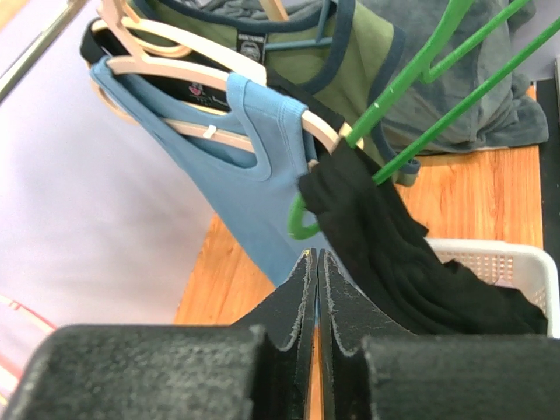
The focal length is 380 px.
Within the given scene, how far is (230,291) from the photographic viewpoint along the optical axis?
815 mm

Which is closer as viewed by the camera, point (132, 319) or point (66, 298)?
point (66, 298)

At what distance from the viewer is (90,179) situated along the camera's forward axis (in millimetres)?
691

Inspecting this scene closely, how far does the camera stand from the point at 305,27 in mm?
389

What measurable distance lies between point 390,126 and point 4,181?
622 mm

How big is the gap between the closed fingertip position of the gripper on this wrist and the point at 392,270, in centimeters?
21.4

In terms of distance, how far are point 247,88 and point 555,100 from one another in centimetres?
68.7

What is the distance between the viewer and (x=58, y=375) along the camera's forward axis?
34 millimetres

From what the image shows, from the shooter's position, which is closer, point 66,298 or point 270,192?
point 270,192

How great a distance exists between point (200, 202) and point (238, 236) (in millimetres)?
323

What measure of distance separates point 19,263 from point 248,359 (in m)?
0.688

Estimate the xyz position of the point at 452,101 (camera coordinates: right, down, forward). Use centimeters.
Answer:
(30.2, -18.9, 63.3)

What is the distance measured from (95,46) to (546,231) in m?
0.680

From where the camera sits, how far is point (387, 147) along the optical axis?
19.83 inches

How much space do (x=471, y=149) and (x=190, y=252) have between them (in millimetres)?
638

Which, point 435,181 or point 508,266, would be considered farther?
point 435,181

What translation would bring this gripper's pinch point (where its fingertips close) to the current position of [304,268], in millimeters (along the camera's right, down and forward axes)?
(-8, -2, -31)

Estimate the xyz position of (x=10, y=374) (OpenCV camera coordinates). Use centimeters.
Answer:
(-39.0, 23.9, 58.9)

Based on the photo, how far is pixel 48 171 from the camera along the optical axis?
0.633 m

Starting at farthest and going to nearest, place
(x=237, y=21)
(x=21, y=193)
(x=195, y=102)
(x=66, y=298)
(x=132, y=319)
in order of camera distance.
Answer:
(x=132, y=319), (x=66, y=298), (x=21, y=193), (x=195, y=102), (x=237, y=21)

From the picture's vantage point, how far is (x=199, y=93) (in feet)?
1.442

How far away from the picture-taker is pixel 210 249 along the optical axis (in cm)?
90.2

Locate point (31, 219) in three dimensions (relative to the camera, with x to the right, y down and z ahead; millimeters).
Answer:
(-376, 15, 616)

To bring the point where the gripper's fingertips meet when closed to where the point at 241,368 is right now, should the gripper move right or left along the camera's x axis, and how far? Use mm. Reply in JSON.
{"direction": "left", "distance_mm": 19}

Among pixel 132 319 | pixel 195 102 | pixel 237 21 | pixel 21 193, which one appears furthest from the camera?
pixel 132 319

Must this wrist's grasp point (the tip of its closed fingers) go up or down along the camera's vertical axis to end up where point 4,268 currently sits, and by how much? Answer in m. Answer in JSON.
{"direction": "down", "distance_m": 0.065}

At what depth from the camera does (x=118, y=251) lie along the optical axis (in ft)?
2.415
